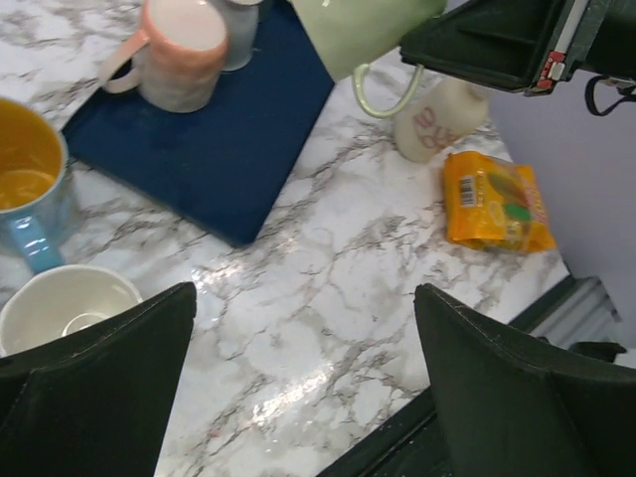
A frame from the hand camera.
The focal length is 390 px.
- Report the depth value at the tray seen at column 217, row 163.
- 17 inches
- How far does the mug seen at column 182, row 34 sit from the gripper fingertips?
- 13 inches
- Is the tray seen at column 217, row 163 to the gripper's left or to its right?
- left
